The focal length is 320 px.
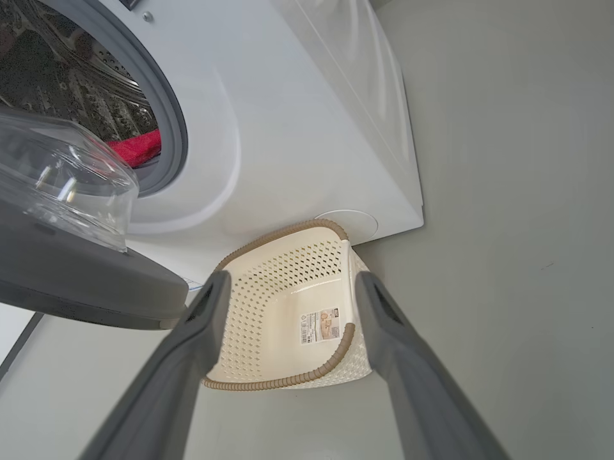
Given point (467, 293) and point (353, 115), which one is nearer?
point (353, 115)

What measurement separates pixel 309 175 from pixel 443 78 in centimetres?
42.5

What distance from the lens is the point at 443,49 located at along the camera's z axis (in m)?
0.671

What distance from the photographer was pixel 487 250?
17.52 inches

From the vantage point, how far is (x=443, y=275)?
465 mm

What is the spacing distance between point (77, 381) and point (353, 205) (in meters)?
1.047

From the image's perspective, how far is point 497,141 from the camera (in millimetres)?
510

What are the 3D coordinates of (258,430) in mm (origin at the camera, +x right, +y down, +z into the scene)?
(-83, 340, 521)

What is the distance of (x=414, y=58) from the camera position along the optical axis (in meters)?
0.712

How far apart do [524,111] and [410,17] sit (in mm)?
451

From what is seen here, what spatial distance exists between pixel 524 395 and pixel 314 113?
1.241 feet

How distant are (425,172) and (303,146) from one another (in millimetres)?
292

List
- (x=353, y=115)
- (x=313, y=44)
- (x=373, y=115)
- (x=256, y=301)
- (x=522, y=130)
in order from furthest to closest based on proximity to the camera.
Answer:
(x=256, y=301) → (x=522, y=130) → (x=373, y=115) → (x=353, y=115) → (x=313, y=44)

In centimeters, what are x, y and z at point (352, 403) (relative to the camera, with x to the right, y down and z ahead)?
(6.4, 25.1, 45.6)

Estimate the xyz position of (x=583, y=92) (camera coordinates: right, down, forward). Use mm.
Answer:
(398, -199, 465)

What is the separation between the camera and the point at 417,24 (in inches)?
29.89

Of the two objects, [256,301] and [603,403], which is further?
[256,301]

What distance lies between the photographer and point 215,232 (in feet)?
1.768

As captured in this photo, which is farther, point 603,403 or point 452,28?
point 452,28

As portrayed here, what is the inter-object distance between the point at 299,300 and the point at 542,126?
472 mm

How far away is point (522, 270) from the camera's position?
40.9 centimetres

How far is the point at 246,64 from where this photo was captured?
0.910ft

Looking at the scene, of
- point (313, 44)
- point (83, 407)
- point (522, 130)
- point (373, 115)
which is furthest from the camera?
point (83, 407)
